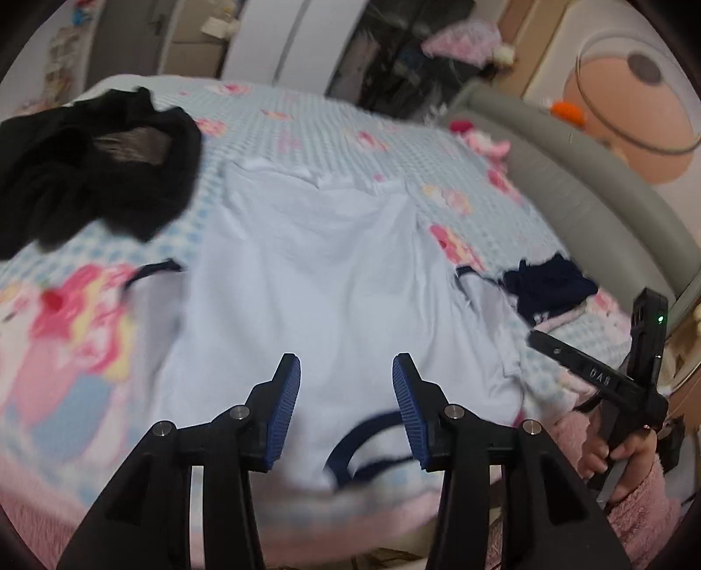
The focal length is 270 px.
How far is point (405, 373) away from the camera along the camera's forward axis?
0.332 ft

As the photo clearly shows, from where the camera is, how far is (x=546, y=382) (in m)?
0.306

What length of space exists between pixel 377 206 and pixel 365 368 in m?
0.338

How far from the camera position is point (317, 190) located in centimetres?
44.2

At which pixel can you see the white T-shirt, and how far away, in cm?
(316, 281), 28.1 cm

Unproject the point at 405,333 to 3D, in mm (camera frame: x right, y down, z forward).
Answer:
(65, 43, 272)

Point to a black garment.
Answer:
[88, 176]

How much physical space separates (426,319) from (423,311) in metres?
0.011

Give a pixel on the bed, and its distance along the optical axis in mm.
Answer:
(333,132), 750 mm

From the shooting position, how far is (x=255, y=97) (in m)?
0.835

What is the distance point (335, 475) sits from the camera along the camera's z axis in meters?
0.159

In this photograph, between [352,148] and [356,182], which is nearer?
[356,182]

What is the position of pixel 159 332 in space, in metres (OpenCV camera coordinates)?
(-0.141, 0.031, 0.172)

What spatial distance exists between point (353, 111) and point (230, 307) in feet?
3.901

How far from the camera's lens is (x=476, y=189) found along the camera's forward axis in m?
0.735

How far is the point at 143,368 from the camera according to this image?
5.69 inches

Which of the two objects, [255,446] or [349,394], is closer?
[255,446]

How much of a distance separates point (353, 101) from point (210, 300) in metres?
2.122

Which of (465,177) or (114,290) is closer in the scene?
(114,290)

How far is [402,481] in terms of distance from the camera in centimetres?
17.6
